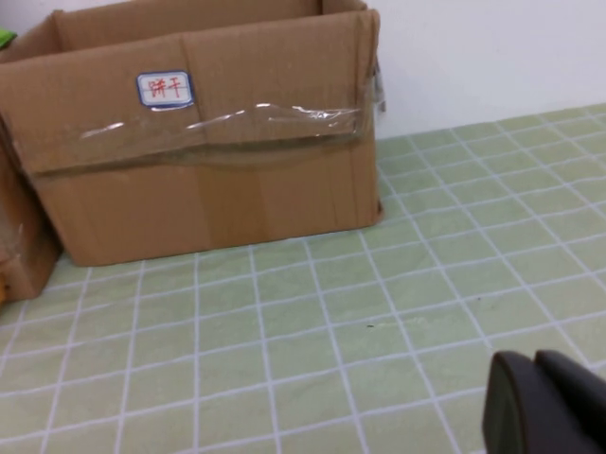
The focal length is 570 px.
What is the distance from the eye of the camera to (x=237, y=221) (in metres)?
0.50

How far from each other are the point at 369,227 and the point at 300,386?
0.19 m

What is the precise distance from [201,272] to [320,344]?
0.465 feet

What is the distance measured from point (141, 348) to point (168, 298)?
56 millimetres

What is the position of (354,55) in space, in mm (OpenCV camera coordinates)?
(39, -134, 417)

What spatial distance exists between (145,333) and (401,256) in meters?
0.21

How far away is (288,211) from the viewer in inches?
19.63

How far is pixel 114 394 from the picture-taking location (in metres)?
0.39

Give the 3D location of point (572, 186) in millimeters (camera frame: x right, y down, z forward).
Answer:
(251, -49, 537)

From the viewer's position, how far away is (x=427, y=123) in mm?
676

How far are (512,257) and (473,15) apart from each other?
296 mm

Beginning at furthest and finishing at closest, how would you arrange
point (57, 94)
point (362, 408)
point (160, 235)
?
point (160, 235)
point (57, 94)
point (362, 408)

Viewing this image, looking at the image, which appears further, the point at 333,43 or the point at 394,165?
the point at 394,165

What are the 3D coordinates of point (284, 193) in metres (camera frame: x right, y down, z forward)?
(-0.014, -0.039, 0.486)

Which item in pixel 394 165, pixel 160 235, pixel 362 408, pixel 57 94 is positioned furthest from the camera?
pixel 394 165

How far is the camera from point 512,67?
2.128ft

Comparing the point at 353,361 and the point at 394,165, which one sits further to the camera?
the point at 394,165

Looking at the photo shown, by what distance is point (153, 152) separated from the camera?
45.1 centimetres

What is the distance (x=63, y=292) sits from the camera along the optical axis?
494 millimetres

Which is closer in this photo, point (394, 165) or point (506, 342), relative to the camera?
point (506, 342)

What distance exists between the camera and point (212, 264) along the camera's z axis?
50.2cm

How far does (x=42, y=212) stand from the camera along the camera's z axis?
508mm

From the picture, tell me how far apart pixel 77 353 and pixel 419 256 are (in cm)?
27.7
